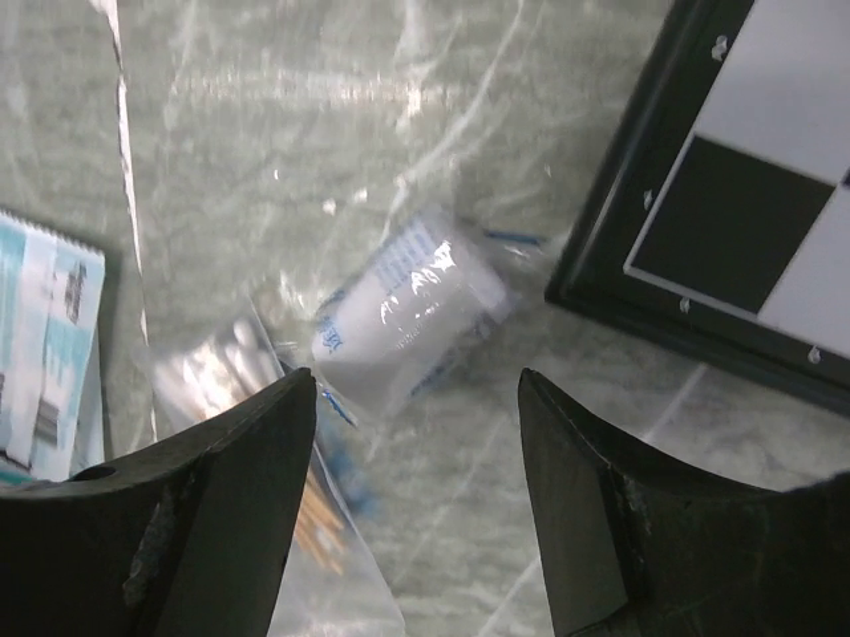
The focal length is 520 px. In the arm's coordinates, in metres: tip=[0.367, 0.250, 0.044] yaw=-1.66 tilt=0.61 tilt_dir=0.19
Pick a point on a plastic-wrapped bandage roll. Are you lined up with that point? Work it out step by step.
Plastic-wrapped bandage roll: at (405, 305)
Spot straight below the gripper: (416, 379)
Gap right in the picture ≈ -0.002 m
Gap up in the picture ≈ 0.023 m
Picture right, in the arm's axes = (cos(yaw), sin(yaw)) = (cos(-1.66), sin(-1.66)) = (-0.089, -0.996)
Picture up, in the arm's axes = (-sin(yaw), cos(yaw)) = (0.996, -0.089)
Move = gap right × picture right + gap up × picture up = -0.002 × (-0.089, -0.996) + 0.023 × (0.996, -0.089) = (0.023, 0.000) m
Target = tip + move = (0.367, 0.250) + (0.023, 0.000) = (0.390, 0.250) m
Distance to move = √(0.023² + 0.000²) = 0.023 m
Lined up (within 0.02 m)? 0.023 ≥ 0.02, so no
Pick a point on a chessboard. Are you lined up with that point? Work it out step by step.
Chessboard: at (744, 226)
Spot straight below the gripper: (416, 379)
Gap right in the picture ≈ 0.081 m
Gap up in the picture ≈ 0.044 m
Picture right, in the arm's axes = (cos(yaw), sin(yaw)) = (cos(-1.66), sin(-1.66)) = (-0.089, -0.996)
Picture up, in the arm's axes = (-sin(yaw), cos(yaw)) = (0.996, -0.089)
Move = gap right × picture right + gap up × picture up = 0.081 × (-0.089, -0.996) + 0.044 × (0.996, -0.089) = (0.037, -0.085) m
Target = tip + move = (0.367, 0.250) + (0.037, -0.085) = (0.404, 0.165) m
Distance to move = √(0.037² + (-0.085)²) = 0.093 m
Lined up (within 0.02 m)? 0.093 ≥ 0.02, so no
